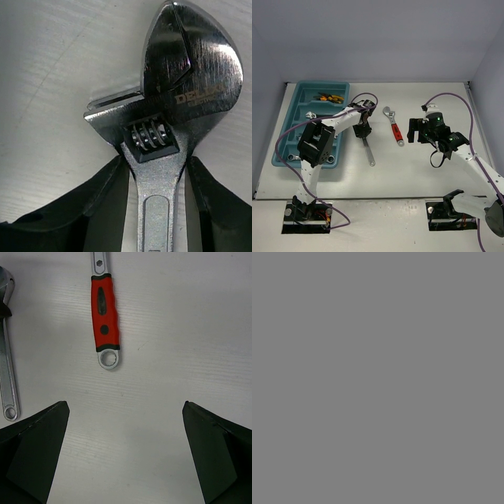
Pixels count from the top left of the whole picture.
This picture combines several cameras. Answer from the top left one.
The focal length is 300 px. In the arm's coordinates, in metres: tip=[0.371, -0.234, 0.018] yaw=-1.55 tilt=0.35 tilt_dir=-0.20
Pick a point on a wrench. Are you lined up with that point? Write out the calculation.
Wrench: pixel (189, 85)
Spot straight below the gripper: (155, 162)
Error right in the picture ~ 0.013 m
Error up in the picture ~ 0.047 m
Picture right, in the arm's axes = (cos(yaw), sin(yaw)) = (cos(-1.55), sin(-1.55)) = (0.021, -1.000)
Picture up, in the arm's axes = (-sin(yaw), cos(yaw)) = (1.000, 0.021)
Move = error right * picture right + error up * picture up = 0.013 * (0.021, -1.000) + 0.047 * (1.000, 0.021) = (0.047, -0.012) m
New position = tip + move = (0.371, -0.234) + (0.047, -0.012) = (0.418, -0.246) m
Length of the move = sqrt(0.047**2 + (-0.012)**2) = 0.049 m
Lined up (within 0.02 m)? 0.049 >= 0.02, so no
